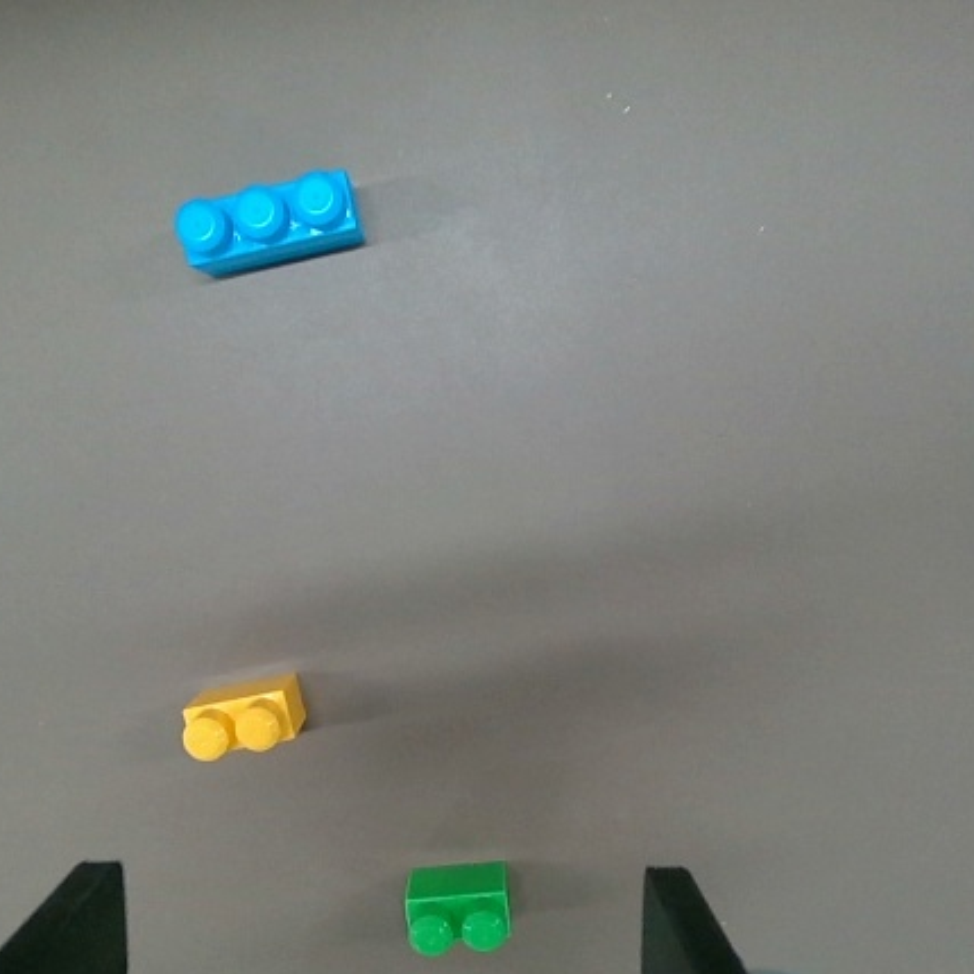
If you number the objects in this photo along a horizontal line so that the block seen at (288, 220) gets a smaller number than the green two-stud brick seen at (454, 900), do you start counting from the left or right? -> Left
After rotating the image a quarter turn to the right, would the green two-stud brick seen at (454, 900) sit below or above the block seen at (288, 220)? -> Below
